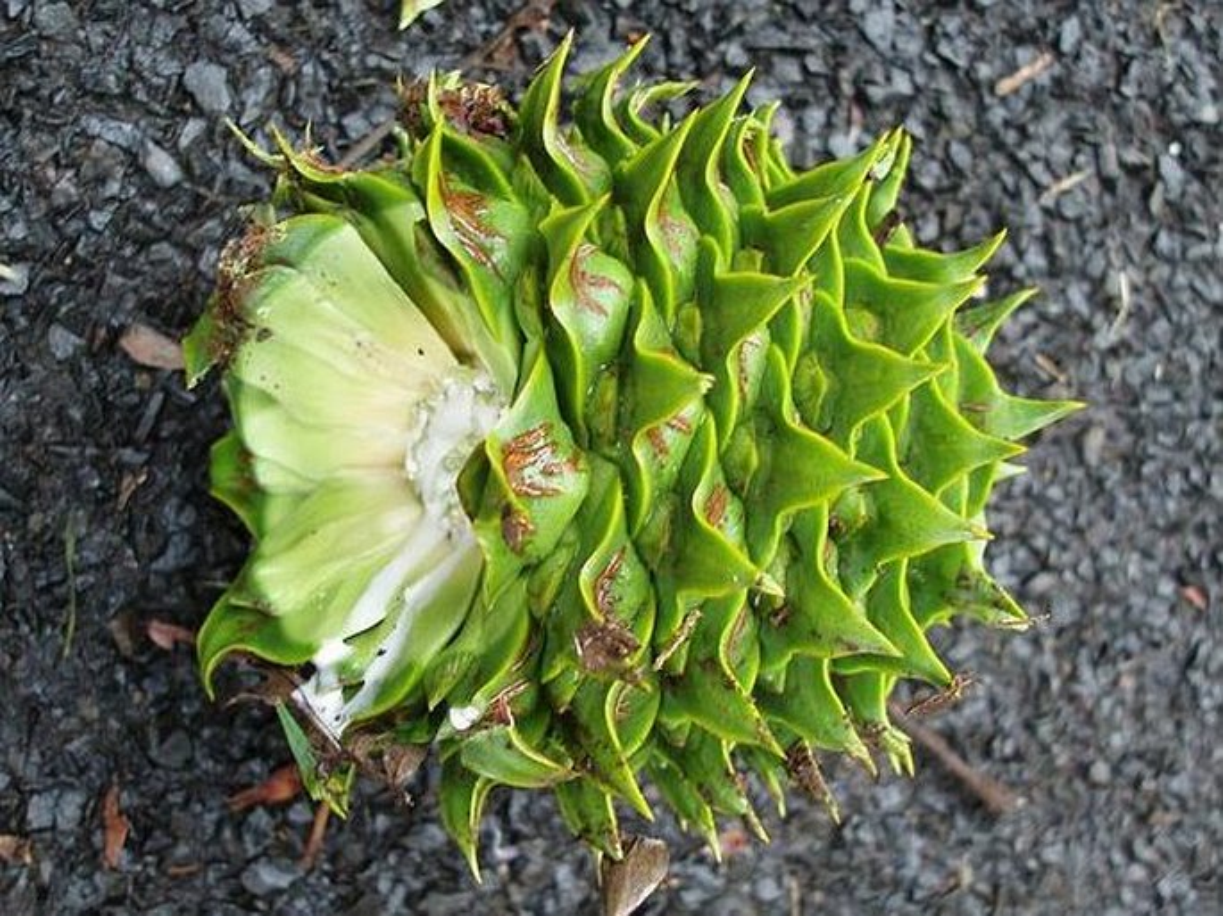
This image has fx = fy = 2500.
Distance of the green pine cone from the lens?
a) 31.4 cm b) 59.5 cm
b) 59.5 cm
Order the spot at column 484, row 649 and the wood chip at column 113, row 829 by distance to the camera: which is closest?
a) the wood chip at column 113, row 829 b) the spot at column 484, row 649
b) the spot at column 484, row 649
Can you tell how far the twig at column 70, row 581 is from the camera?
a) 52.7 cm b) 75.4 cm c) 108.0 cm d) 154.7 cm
b) 75.4 cm
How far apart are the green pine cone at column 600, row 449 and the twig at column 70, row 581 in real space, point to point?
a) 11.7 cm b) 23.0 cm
b) 23.0 cm
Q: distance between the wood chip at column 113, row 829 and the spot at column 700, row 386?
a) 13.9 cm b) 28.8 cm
b) 28.8 cm
